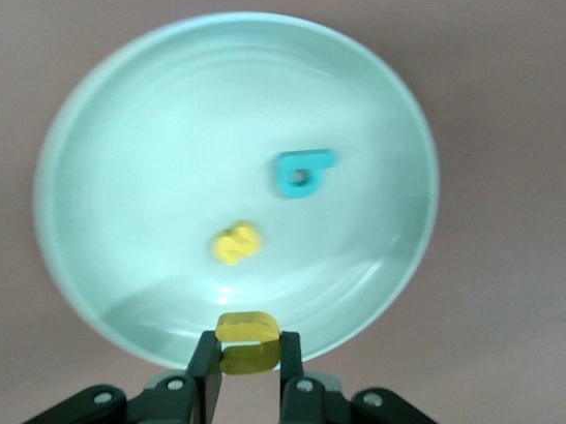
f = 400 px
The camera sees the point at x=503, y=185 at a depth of 25.1 cm.
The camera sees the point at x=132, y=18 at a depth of 17.8 cm.
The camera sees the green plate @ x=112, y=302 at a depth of 21.9 cm.
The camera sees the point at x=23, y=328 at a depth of 23.3 cm.
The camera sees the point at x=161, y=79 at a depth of 18.3 cm.
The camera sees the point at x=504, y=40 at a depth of 21.2 cm.
